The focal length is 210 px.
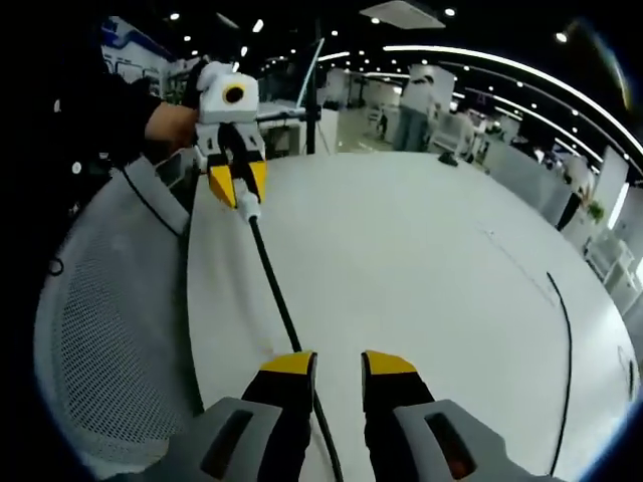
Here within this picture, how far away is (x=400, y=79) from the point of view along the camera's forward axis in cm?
367.2

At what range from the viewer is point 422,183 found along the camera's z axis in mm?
567

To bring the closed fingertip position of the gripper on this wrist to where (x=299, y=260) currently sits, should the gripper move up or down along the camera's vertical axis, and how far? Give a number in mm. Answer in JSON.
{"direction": "up", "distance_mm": 46}

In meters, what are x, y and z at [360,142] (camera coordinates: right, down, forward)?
(0.545, -1.870, 3.347)

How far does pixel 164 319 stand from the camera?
19.1 centimetres

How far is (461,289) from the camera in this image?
0.276 metres

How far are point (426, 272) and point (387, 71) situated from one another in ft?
18.385

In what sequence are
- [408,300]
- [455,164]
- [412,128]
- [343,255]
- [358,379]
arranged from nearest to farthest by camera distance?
[358,379]
[408,300]
[343,255]
[455,164]
[412,128]

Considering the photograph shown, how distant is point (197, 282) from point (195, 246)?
8.0cm

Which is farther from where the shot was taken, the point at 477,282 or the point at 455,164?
the point at 455,164

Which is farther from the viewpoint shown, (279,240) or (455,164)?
(455,164)

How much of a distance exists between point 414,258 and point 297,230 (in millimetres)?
195

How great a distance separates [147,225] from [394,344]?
14.63 inches

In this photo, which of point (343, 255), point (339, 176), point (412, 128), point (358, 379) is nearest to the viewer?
point (358, 379)

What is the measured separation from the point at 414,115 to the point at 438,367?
345.8cm

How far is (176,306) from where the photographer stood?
22.4cm

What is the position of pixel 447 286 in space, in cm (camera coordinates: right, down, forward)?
(17.8, 5.6, 28.0)

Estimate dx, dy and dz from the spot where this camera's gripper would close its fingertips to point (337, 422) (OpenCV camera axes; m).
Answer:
(0.004, 0.097, 0.022)

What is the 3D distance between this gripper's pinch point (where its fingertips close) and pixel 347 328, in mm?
105

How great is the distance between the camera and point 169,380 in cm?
14.5

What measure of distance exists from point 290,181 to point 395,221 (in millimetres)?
262

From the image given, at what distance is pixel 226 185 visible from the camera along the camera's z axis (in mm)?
187

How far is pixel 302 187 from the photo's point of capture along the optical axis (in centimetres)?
46.9

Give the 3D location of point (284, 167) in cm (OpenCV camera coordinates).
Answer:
(-12.4, -23.2, 56.0)

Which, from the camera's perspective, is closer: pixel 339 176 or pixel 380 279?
pixel 380 279

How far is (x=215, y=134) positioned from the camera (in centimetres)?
20.5

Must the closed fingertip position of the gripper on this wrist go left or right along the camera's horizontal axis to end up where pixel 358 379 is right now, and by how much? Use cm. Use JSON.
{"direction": "right", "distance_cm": 2.5}
